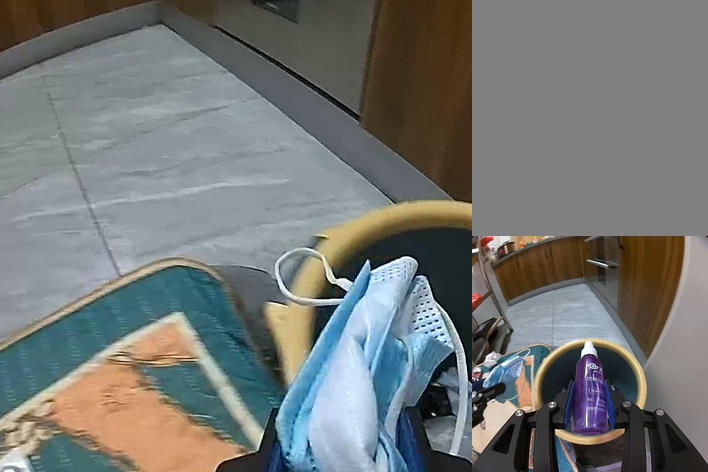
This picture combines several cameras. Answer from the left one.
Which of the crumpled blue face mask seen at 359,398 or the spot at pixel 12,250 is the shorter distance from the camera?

crumpled blue face mask seen at 359,398

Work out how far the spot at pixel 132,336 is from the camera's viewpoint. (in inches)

11.2

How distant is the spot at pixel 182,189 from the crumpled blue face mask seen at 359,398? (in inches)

28.0

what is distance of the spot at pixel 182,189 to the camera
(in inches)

30.9

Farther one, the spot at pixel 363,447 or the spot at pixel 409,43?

spot at pixel 409,43

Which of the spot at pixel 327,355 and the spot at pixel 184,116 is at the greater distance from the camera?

spot at pixel 184,116

